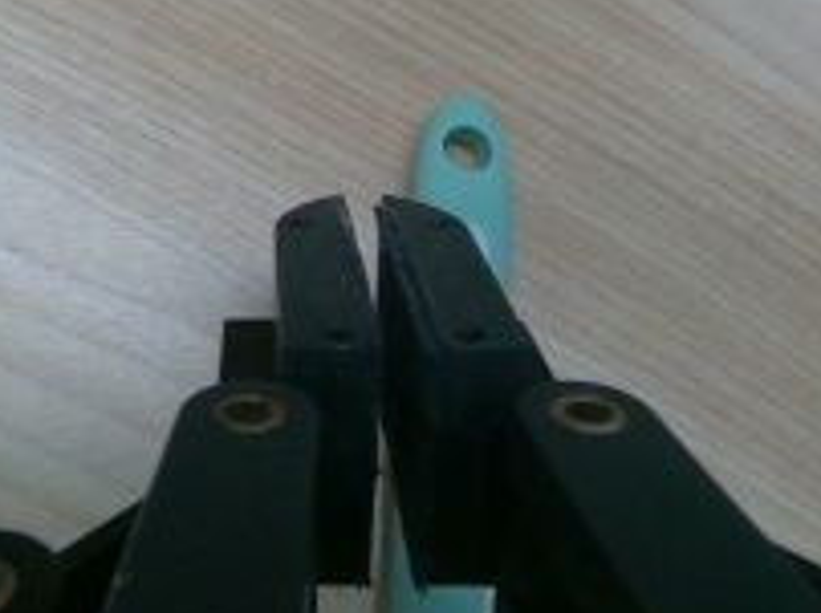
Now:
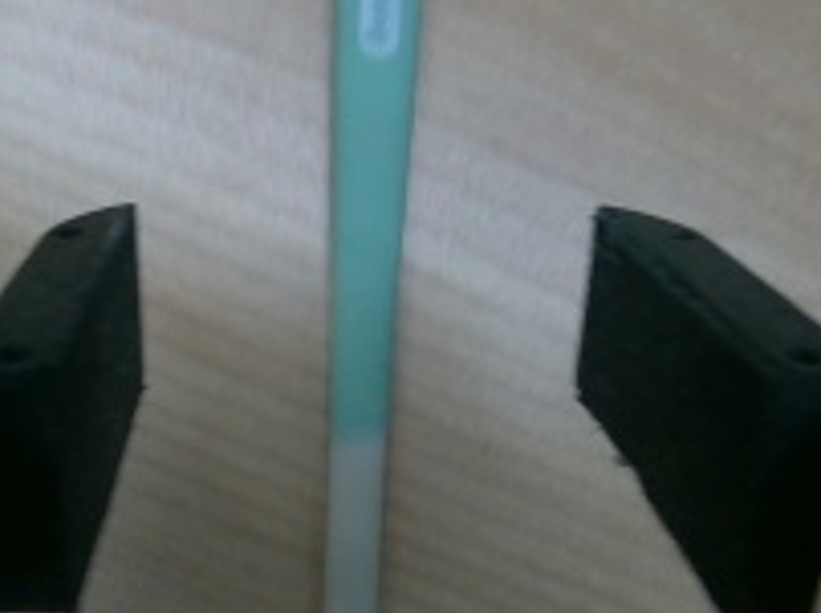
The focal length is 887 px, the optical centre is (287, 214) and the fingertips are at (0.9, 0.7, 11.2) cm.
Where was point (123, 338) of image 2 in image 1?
out of view
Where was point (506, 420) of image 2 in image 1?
out of view
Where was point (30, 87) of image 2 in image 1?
[5, 386]
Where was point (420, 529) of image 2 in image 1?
out of view
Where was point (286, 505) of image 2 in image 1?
out of view
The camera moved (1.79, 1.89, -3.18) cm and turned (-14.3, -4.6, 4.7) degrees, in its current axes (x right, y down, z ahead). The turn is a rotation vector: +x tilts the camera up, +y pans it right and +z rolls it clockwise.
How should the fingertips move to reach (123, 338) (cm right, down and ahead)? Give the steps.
Same point in image 1: out of view, so can't triangulate
Estimated depth ≈ 9.5 cm
Right of the camera = (x - centre x) × depth / focal length = (123 - 287) × 9.5 / 887 = -1.8 cm
Down from the camera = (y - centre y) × depth / focal length = (338 - 214) × 9.5 / 887 = 1.3 cm
Offset = (right, down, depth) - fingertips = (-1.8, 1.3, 9.5) - (0.9, 0.7, 11.2) = (-2.7, 0.6, -1.7) cm
Between the fingers? maybe
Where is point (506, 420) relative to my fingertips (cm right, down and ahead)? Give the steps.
Same point in image 1: out of view, so can't triangulate
Estimated depth ≈ 15.5 cm
Right of the camera = (x - centre x) × depth / focal length = (506 - 287) × 15.5 / 887 = 3.8 cm
Down from the camera = (y - centre y) × depth / focal length = (420 - 214) × 15.5 / 887 = 3.6 cm
Offset = (right, down, depth) - fingertips = (3.8, 3.6, 15.5) - (0.9, 0.7, 11.2) = (2.9, 2.9, 4.3) cm
Between the fingers? no
